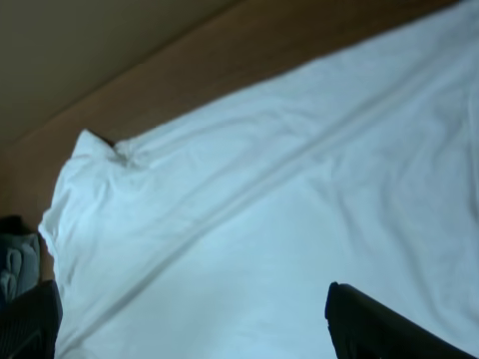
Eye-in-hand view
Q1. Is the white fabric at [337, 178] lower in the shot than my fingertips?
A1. no

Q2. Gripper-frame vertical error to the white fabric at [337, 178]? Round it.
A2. down: 3 inches

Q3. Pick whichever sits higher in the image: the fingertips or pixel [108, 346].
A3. the fingertips

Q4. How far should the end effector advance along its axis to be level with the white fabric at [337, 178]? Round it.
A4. about 10 inches

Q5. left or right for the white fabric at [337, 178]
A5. right

